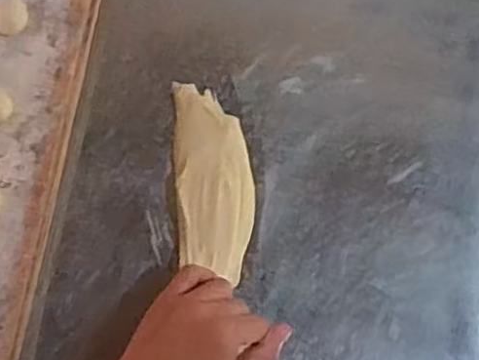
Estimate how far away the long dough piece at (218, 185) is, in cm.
59.9
